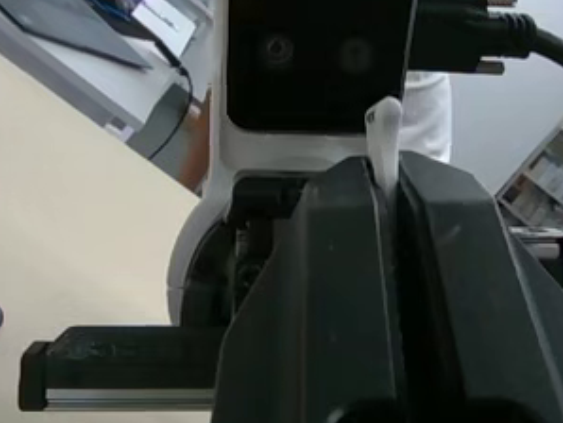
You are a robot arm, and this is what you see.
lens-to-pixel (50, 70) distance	91.0 centimeters.
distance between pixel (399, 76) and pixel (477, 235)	10.4 centimeters.
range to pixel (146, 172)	65.4 centimeters.
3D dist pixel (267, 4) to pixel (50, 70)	81.0 centimeters.
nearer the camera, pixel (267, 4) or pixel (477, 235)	Pixel (477, 235).
